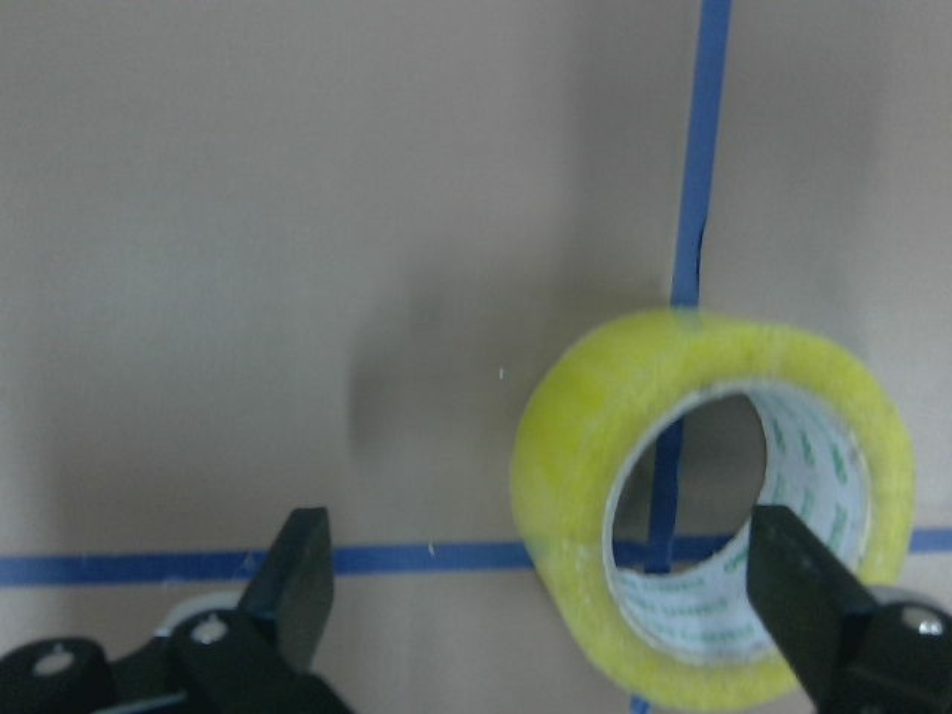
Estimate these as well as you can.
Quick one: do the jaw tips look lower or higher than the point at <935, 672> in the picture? In the picture, the jaw tips appear higher than the point at <935, 672>.
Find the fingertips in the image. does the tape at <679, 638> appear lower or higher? In the image, the tape at <679, 638> appears lower than the fingertips.
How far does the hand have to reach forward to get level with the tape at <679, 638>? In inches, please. It's 1.4 inches.
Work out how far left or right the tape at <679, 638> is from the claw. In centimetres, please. Roughly 4.4 centimetres right for the tape at <679, 638>.
